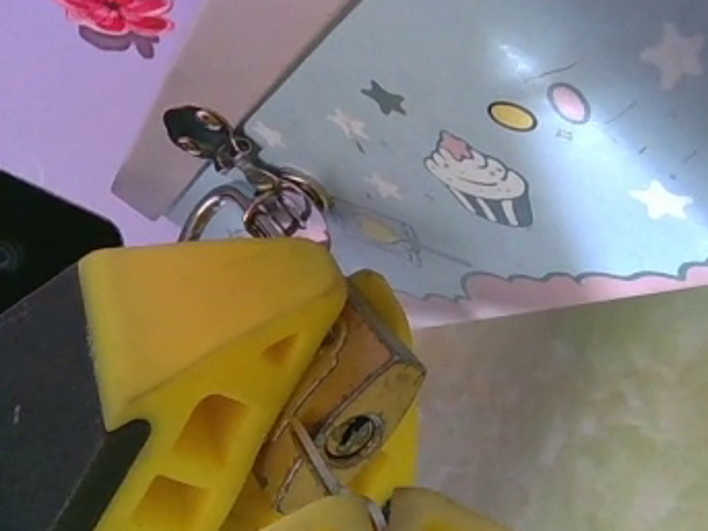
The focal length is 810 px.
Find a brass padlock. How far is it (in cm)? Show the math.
Position in the image: (356, 391)
Edge pixels: (298, 388), (387, 437)
Size in pixels = sqrt((387 - 298)**2 + (437 - 388)**2) = 102 px
Real size ~ 1.5 cm
Depth = focal length * real size / size in pixels = 810 * 1.5 / 102 = 11.9 cm
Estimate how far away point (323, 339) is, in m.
0.12
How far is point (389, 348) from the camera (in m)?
0.12
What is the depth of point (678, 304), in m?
0.18
